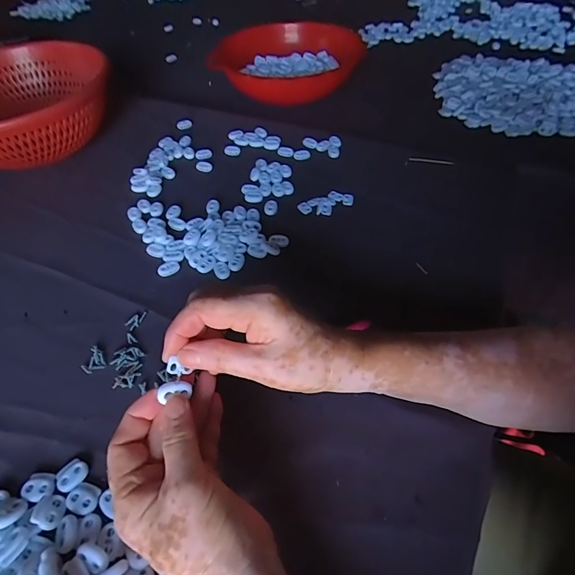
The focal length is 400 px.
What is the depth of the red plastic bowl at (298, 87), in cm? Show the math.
Opposite edges: (207, 62), (365, 53)
Actual span ≈ 26.4 cm
Span in the image = √((365 − 207)² + (62 − 53)²) = 158 px
Distance from the camera = focal length × actual span ÷ span in the image = 400 × 26.4 ÷ 158 = 66.8 cm
